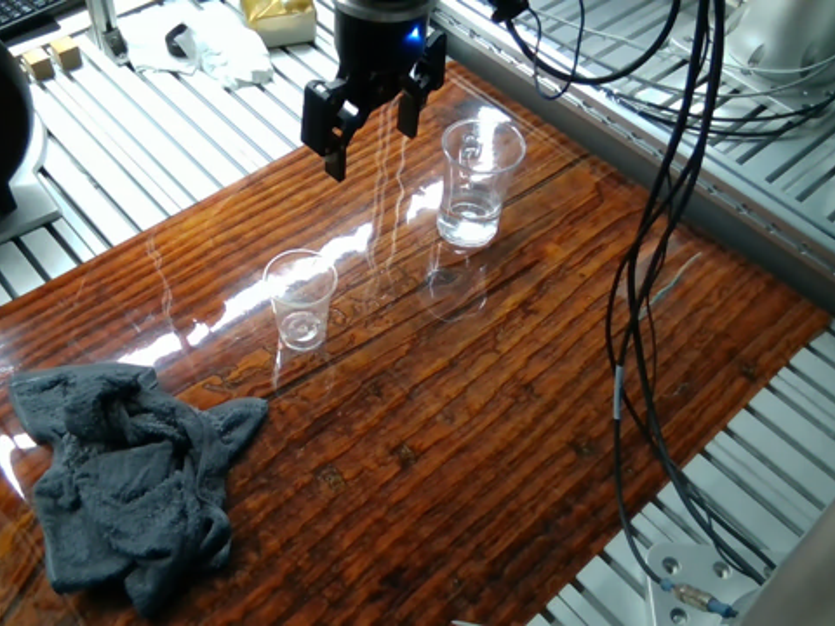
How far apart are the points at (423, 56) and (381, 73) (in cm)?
6.9
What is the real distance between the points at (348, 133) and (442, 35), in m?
0.116
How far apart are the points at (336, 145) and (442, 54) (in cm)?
12.6
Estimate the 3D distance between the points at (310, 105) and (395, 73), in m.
0.079
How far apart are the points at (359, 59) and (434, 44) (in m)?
0.095
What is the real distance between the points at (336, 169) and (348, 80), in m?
0.089
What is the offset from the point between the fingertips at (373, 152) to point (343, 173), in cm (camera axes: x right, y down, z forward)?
-2.7, 2.4, -3.0
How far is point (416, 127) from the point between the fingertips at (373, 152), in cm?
4.7
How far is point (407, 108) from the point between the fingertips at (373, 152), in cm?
5.1
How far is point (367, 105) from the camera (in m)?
0.665
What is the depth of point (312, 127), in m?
0.674
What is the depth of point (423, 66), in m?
0.727
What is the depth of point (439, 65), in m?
0.707
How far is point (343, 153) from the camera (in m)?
0.695
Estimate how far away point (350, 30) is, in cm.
61.4
